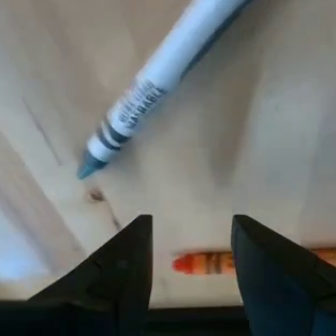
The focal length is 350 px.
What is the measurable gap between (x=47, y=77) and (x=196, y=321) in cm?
16.4

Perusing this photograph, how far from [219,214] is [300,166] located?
0.03 m

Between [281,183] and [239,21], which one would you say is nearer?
[239,21]

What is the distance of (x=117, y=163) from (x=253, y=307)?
0.05 m

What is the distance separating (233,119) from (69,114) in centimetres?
4.2

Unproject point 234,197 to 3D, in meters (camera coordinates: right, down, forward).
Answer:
(0.022, 0.010, 0.115)

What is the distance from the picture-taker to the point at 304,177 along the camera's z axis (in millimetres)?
106

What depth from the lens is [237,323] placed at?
19.2 cm

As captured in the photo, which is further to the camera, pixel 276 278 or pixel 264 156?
pixel 264 156

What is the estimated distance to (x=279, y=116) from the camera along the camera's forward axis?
88 mm

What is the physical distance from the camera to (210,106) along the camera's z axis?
8.5cm

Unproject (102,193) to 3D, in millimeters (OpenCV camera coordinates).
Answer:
(-21, 8, 113)

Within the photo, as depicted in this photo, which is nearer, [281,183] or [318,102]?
[318,102]

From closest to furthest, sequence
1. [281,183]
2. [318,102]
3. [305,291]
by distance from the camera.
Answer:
[305,291], [318,102], [281,183]

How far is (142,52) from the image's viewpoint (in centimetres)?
7.4

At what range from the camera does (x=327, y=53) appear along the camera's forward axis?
0.07 metres

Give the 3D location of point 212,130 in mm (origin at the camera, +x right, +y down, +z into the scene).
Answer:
(12, -10, 92)

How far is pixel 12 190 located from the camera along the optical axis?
0.11 m

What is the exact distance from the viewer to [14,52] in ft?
0.24

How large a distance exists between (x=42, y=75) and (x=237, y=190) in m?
0.07

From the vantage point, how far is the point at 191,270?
5.73 inches

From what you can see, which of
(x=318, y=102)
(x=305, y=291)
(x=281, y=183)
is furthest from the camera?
(x=281, y=183)

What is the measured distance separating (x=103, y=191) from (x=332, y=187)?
0.239 ft
